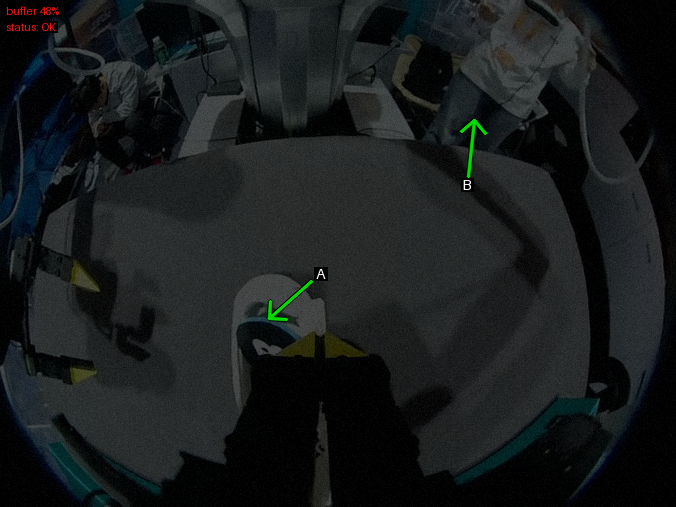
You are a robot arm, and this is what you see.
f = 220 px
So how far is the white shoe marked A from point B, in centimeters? I'd say 108.1 cm.
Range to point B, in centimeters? Around 70.6 cm.
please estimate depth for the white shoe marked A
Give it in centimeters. Approximately 15.0 cm.
